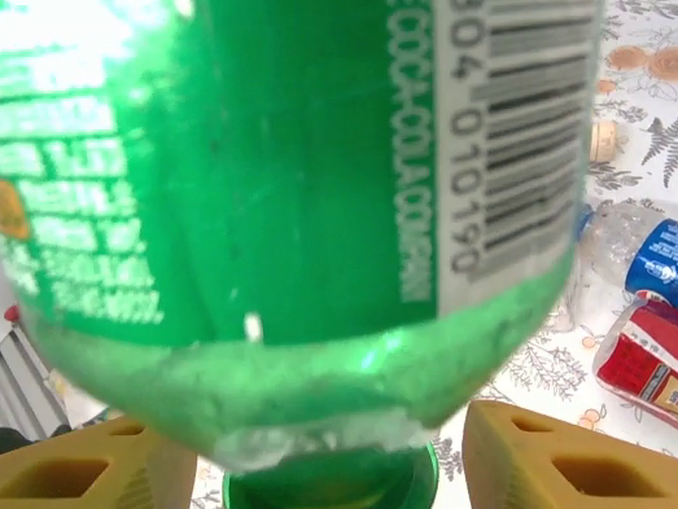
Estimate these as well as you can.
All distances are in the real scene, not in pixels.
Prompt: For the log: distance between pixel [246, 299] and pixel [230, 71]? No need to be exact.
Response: They're about 0.02 m apart.

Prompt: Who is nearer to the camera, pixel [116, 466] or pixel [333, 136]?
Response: Pixel [333, 136], it seems.

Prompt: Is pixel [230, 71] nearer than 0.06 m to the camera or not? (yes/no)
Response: yes

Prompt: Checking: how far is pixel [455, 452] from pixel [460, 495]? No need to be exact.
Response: My estimate is 0.03 m.

